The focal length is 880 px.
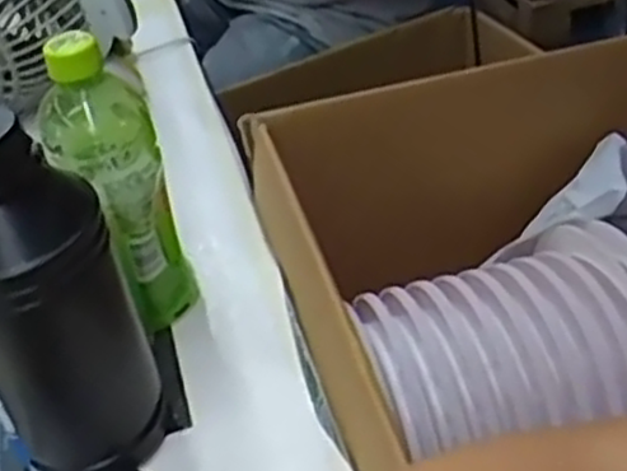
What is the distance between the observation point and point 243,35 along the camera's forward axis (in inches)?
49.10

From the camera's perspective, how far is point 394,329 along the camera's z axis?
1.931ft

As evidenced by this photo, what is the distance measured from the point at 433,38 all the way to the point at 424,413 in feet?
2.324

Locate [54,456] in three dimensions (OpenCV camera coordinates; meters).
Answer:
(-0.143, 0.121, 0.502)

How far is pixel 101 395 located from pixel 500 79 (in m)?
0.408

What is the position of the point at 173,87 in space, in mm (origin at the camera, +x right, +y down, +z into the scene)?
(-134, -143, 844)

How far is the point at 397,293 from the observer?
613 mm

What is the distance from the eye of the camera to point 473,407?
1.791 ft

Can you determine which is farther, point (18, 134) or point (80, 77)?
point (80, 77)

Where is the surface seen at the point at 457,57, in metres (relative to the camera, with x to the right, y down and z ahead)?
(0.199, -0.246, 1.195)

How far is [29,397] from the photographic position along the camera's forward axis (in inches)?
18.49

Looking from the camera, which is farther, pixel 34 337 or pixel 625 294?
pixel 625 294

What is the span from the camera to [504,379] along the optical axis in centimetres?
55.7

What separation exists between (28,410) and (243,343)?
15.8cm

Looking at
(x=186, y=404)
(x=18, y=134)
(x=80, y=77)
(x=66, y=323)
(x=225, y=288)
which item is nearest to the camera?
(x=18, y=134)

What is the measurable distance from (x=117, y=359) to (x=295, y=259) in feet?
0.467

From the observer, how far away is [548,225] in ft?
2.163

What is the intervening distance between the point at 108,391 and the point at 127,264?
0.095 m

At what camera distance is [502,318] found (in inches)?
22.99

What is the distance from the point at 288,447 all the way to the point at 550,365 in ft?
0.571

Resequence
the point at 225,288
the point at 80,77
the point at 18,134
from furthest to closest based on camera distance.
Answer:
the point at 225,288 → the point at 80,77 → the point at 18,134

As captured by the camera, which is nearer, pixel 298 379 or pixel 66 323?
pixel 66 323

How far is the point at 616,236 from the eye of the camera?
618mm
